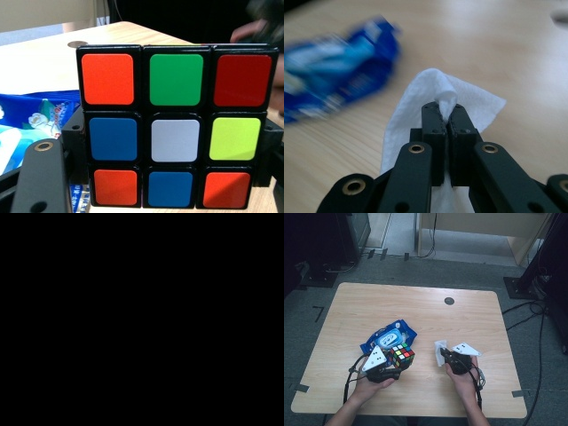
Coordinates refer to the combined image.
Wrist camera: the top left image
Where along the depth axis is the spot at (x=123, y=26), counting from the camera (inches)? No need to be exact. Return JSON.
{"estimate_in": 23}

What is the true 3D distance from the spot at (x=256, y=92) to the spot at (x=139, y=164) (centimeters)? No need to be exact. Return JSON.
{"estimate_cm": 5}

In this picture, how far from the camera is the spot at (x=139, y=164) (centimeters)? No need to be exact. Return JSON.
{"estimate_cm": 8}

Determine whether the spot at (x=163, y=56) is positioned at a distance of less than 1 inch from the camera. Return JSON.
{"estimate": false}

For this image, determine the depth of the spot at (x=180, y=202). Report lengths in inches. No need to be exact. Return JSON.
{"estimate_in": 3}

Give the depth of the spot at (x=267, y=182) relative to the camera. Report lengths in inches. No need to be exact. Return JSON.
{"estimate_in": 3}

